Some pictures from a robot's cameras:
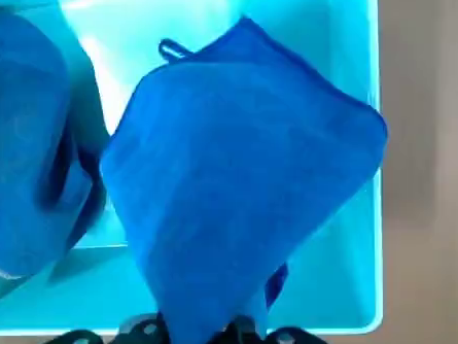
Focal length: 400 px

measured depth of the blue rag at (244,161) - 14.2 cm
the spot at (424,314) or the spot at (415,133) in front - the spot at (415,133)
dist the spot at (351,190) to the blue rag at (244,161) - 3.9 cm
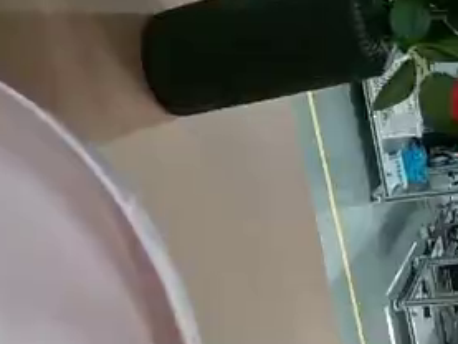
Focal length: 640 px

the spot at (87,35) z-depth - 48.2 cm
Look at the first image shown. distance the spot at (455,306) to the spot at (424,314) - 2.7 cm
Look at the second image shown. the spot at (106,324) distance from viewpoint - 17.3 cm
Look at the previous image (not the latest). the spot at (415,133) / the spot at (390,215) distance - 7.2 cm
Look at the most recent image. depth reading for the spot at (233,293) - 62.4 cm
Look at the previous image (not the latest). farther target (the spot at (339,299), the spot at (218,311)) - the spot at (339,299)
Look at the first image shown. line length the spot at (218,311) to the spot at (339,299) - 18.5 cm
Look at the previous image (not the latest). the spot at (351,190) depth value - 14.2 cm
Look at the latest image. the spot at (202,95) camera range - 53.7 cm
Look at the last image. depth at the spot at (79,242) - 16.8 cm
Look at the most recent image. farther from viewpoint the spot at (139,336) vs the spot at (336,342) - the spot at (336,342)
